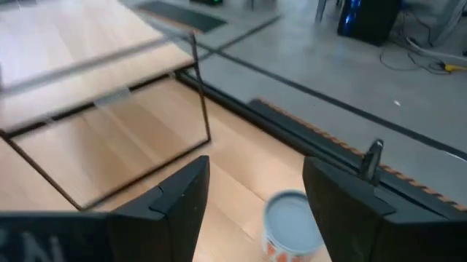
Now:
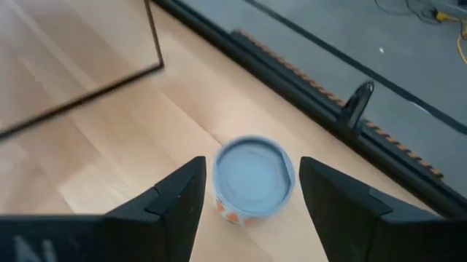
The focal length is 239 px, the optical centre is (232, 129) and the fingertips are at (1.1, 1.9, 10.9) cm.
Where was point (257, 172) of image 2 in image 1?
[298, 219]
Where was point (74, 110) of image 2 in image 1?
[146, 180]
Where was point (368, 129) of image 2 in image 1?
[387, 177]
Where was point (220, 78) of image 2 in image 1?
[255, 146]
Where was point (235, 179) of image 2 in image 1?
[281, 226]
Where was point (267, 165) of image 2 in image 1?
[305, 214]
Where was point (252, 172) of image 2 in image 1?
[294, 219]
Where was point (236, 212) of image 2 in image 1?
[286, 251]
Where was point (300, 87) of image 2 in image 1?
[322, 148]
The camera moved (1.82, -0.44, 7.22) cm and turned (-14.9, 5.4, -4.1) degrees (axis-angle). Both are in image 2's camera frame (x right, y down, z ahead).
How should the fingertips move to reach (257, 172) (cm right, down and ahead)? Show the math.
Match in image 1: (298, 219)
Lens distortion: small, but there's too little parallax to triangulate reliably
Depth by eye ≈ 17.3 cm
Right of the camera = (x - centre x) * depth / focal length = (257 - 232) * 17.3 / 239 = 1.8 cm
Down from the camera = (y - centre y) * depth / focal length = (172 - 129) * 17.3 / 239 = 3.1 cm
From the fingertips = (right, down, depth) - fingertips = (1.8, 3.1, 17.3) - (1.1, 1.9, 10.9) = (0.7, 1.2, 6.4) cm
Between the fingers? no
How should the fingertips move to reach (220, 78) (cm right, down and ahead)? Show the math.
Match in image 1: (255, 146)
Lens distortion: small, but there's too little parallax to triangulate reliably
Depth by eye ≈ 30.0 cm
Right of the camera = (x - centre x) * depth / focal length = (220 - 232) * 30.0 / 239 = -1.5 cm
Down from the camera = (y - centre y) * depth / focal length = (78 - 129) * 30.0 / 239 = -6.4 cm
From the fingertips = (right, down, depth) - fingertips = (-1.5, -6.4, 30.0) - (1.1, 1.9, 10.9) = (-2.6, -8.3, 19.1) cm
Between the fingers? no
